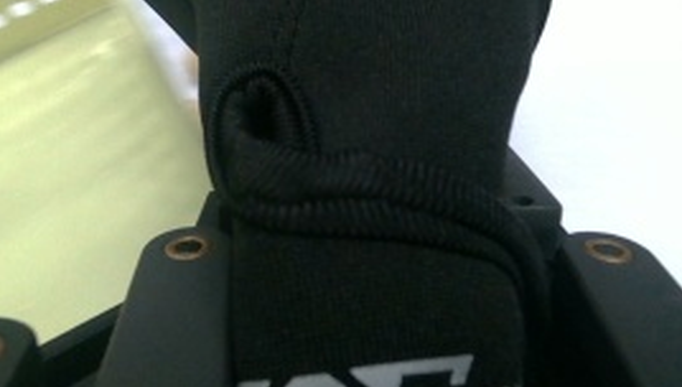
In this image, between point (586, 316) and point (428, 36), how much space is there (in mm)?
42

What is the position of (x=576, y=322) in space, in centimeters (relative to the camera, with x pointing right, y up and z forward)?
(3.1, -1.7, 7.3)

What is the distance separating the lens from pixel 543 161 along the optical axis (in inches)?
9.75

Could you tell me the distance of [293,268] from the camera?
0.07 metres

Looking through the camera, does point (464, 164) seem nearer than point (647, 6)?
Yes

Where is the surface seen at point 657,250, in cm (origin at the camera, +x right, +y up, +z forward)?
(13.2, -2.4, 23.3)

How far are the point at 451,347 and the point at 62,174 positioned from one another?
24.0cm

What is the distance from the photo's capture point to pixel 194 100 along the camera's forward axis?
0.27 m

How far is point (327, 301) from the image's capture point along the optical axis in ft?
0.22

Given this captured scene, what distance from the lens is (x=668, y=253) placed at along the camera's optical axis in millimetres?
232

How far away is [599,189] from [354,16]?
20.3 centimetres

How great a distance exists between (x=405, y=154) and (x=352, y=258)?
1.5 cm

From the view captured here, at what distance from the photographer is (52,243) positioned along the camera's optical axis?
0.798 ft

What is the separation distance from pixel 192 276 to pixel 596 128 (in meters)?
0.23

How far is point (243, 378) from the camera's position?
63mm

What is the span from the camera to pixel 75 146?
0.26m

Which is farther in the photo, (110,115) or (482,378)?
(110,115)

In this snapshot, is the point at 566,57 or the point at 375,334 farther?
the point at 566,57

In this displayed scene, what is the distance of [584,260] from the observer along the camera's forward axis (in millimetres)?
79

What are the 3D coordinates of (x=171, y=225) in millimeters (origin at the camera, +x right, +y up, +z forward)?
(-75, -14, 244)
